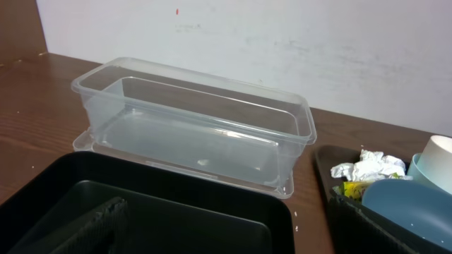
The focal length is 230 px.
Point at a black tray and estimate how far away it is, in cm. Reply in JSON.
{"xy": [195, 215], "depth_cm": 27.6}
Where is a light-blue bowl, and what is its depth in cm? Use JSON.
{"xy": [414, 204], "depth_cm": 32.2}
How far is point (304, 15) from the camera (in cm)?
50.8
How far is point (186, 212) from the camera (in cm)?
27.7
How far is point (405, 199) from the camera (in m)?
0.323
